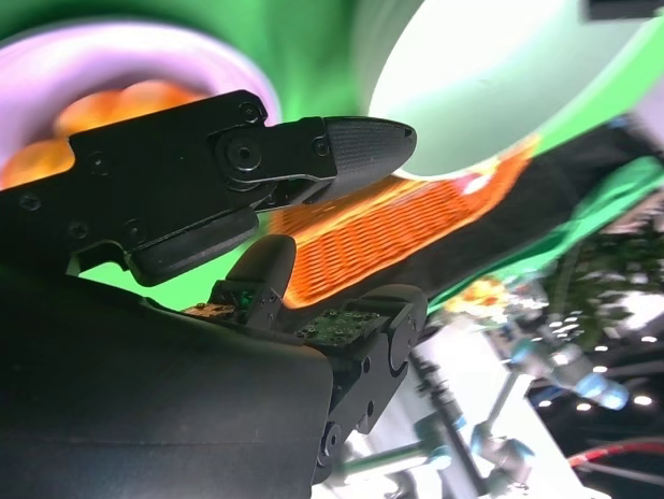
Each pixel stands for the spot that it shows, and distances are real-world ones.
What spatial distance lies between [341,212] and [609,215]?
1033mm

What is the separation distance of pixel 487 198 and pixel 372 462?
3.813 feet

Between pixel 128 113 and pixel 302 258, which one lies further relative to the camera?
pixel 302 258

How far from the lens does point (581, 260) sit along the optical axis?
3.544 metres

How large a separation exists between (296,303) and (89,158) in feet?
1.359

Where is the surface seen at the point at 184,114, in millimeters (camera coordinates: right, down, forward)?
(-27, -25, 77)

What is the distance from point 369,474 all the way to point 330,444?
1.473 meters

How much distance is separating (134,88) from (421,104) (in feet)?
0.676

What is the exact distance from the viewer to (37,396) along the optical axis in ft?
0.154

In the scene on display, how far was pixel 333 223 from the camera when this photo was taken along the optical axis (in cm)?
32.9

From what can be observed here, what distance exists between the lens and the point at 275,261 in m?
0.143

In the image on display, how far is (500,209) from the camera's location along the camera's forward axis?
97.5 centimetres

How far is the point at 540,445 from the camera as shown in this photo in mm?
1717

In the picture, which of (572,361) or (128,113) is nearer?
(128,113)

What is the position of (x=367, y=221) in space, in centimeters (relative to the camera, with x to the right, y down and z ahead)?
(4.4, -3.5, 51.0)

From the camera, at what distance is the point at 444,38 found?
297 mm

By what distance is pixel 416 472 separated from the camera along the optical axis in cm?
163.1

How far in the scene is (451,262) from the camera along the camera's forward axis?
96.0cm

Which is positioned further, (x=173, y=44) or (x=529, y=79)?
(x=529, y=79)

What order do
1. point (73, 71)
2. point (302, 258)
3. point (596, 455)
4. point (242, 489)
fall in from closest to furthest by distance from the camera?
1. point (242, 489)
2. point (73, 71)
3. point (302, 258)
4. point (596, 455)

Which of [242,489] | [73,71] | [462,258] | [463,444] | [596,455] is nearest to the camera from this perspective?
[242,489]

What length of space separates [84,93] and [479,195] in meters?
0.437

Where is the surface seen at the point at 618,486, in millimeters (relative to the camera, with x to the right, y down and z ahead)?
(2695, 2233, 3815)
